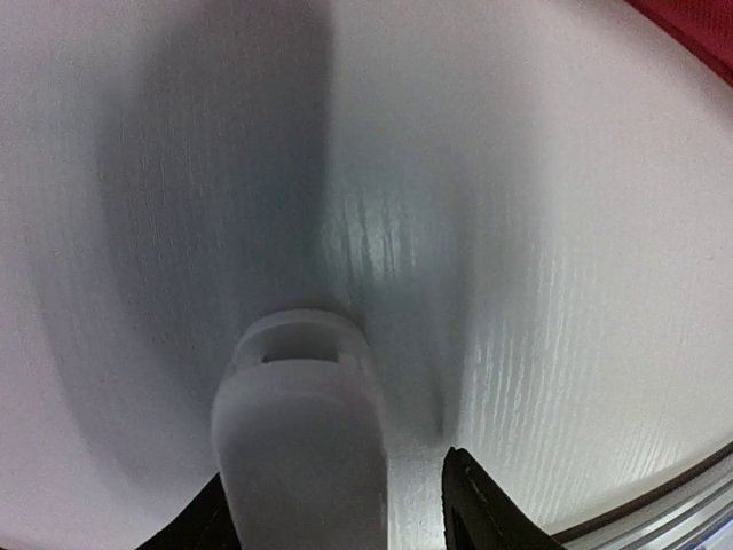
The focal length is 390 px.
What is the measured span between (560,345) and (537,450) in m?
0.038

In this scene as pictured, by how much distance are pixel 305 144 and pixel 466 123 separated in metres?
0.037

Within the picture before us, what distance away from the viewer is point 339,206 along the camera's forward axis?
8.4 centimetres

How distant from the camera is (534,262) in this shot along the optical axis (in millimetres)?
92

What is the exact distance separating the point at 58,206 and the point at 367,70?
8.0 cm

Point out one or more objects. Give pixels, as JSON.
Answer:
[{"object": "rail", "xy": [687, 511]}]

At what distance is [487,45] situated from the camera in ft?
0.258

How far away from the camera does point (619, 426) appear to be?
110 mm

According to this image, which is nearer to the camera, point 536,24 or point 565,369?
point 536,24

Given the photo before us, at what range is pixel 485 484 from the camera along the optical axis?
0.239 ft

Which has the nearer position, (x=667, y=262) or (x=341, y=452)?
(x=341, y=452)

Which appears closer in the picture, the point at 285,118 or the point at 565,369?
the point at 285,118

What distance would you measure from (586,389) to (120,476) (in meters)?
0.148

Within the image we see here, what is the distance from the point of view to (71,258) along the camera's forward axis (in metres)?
0.079

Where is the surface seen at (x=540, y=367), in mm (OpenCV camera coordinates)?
(52, 28, 99)

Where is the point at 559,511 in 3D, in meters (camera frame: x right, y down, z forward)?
(0.079, 0.094, 0.117)

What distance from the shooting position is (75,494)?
3.72 inches

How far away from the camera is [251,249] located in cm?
8.4
